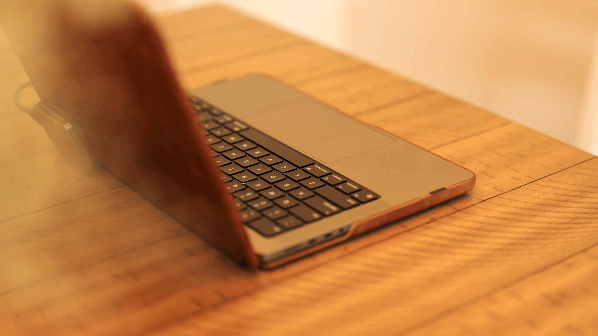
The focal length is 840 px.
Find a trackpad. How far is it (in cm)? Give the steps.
Position in the image: (318, 130)
Endpoints: (244, 116), (393, 142)
Size in pixels = sqrt((393 - 244)^2 + (142 - 116)^2) = 151 px
Real size: about 15.1 cm
Depth = focal length * real size / size in pixels = 840 * 15.1 / 151 = 84.0 cm
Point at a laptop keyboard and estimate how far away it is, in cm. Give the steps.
Position in the image: (274, 177)
Endpoints: (191, 100), (337, 213)
Size in pixels = sqrt((337 - 191)^2 + (213 - 100)^2) = 185 px
Real size: about 16.2 cm
Depth = focal length * real size / size in pixels = 840 * 16.2 / 185 = 73.6 cm
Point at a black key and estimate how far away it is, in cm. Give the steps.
Position in the image: (277, 148)
Endpoints: (242, 131), (312, 164)
Size in pixels = sqrt((312 - 242)^2 + (164 - 131)^2) = 77 px
Real size: about 7.3 cm
Depth = focal length * real size / size in pixels = 840 * 7.3 / 77 = 79.6 cm
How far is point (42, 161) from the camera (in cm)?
82.7
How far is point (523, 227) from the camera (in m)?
0.715
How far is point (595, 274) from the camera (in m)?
0.665
